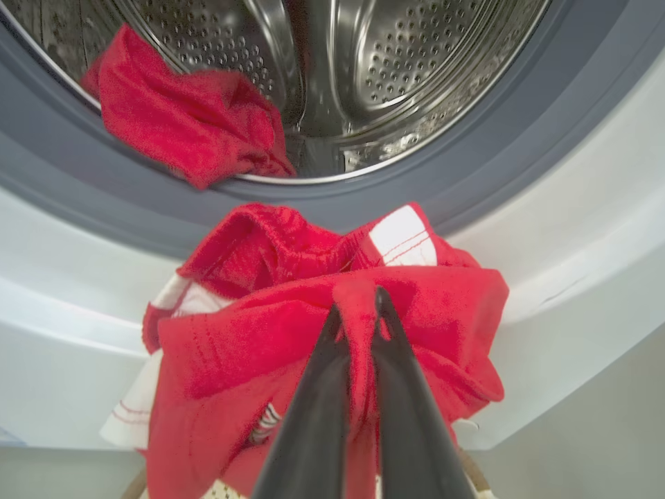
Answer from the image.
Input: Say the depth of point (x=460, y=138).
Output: It's roughly 170 mm from the lens.
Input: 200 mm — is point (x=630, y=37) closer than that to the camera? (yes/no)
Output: Yes.
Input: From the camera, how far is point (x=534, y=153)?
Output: 139 mm, roughly.
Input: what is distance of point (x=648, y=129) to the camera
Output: Depth: 130 mm.
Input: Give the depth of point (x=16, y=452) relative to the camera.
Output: 349 mm or so.
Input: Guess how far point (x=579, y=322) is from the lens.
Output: 203 mm, roughly.
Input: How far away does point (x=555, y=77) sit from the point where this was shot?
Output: The depth is 127 mm.
